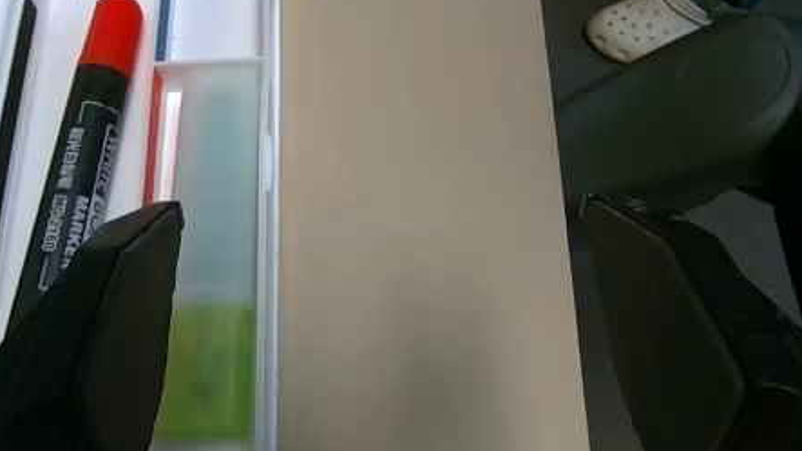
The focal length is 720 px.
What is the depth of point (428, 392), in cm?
20.0
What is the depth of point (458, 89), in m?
0.241
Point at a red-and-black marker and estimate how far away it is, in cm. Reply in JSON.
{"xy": [71, 207], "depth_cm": 21.0}
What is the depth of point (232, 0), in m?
0.256
